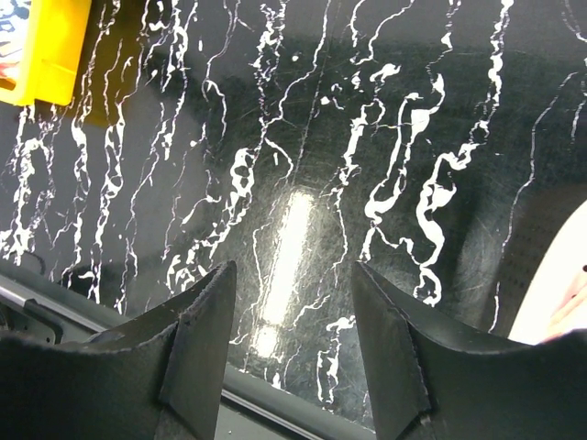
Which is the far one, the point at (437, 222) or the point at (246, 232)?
the point at (246, 232)
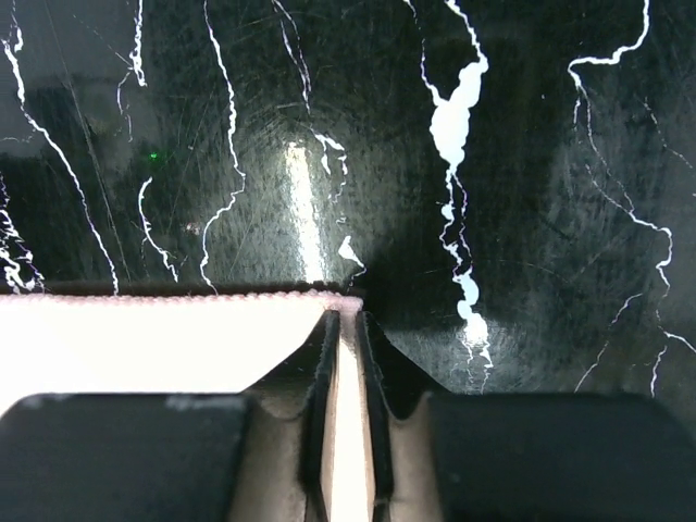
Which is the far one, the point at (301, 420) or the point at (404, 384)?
the point at (404, 384)
